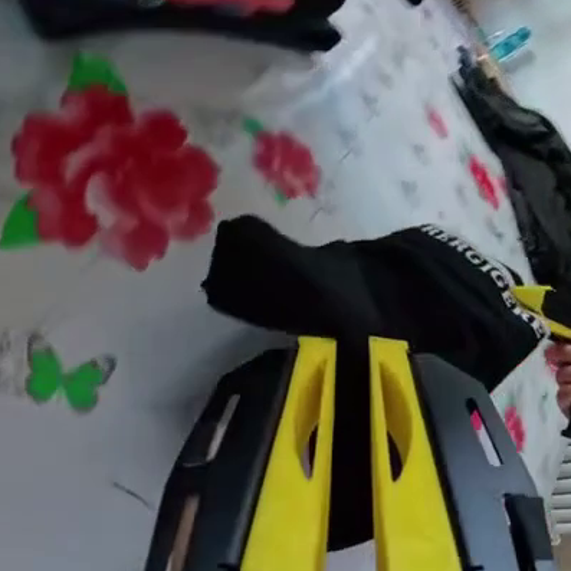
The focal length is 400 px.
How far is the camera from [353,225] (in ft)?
1.307

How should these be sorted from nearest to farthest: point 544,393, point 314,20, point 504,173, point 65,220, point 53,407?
1. point 53,407
2. point 65,220
3. point 314,20
4. point 544,393
5. point 504,173

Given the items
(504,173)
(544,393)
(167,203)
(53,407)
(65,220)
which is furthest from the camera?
(504,173)

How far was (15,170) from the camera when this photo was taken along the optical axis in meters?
0.209

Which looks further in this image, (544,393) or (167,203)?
(544,393)

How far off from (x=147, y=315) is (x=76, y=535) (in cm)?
12.7

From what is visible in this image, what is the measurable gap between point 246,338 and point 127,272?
0.089 metres

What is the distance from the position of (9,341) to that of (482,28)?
2.244 m

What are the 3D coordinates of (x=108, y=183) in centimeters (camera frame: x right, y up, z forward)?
(-11.4, 6.6, 24.7)

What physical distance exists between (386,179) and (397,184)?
0.93 inches

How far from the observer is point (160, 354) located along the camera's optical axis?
0.232m

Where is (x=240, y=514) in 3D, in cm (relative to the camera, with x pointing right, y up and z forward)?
(-1.0, -4.2, 6.7)

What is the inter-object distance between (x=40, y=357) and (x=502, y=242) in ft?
2.500

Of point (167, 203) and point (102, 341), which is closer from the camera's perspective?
point (102, 341)

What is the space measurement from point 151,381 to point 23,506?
97mm

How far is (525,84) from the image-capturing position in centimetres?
158.6

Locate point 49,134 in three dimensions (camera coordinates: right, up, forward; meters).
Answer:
(-0.151, 0.097, 0.229)

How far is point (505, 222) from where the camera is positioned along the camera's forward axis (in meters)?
0.775

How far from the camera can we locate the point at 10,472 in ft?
0.519

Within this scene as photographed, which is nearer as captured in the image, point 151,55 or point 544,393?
point 151,55

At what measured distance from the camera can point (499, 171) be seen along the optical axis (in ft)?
2.918

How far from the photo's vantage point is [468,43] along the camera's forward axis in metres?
1.270

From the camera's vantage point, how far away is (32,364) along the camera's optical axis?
18.5 centimetres
